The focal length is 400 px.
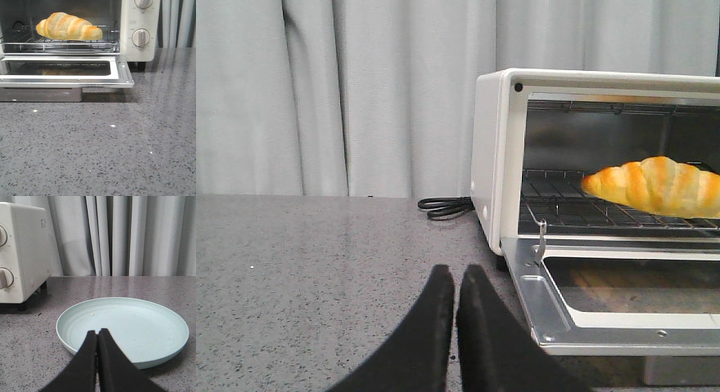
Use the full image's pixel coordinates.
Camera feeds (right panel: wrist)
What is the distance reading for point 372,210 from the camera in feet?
2.004

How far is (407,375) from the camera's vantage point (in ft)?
0.208

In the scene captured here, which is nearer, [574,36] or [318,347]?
[318,347]

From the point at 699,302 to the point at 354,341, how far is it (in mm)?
308

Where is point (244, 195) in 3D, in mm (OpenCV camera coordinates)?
(-351, 25, 667)

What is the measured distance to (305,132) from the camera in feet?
2.189

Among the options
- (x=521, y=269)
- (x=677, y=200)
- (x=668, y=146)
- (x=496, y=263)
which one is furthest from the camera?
(x=668, y=146)

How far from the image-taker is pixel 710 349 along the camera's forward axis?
25.5 centimetres

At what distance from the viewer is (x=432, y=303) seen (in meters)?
0.088

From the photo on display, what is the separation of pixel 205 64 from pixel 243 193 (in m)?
0.212

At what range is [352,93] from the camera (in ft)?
2.120

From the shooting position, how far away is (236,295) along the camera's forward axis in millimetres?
361

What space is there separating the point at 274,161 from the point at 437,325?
660 millimetres

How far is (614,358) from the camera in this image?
290mm

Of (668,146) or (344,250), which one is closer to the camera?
(344,250)

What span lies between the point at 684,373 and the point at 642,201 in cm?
15.3

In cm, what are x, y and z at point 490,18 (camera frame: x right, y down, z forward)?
(5.0, -25.5, 64.1)
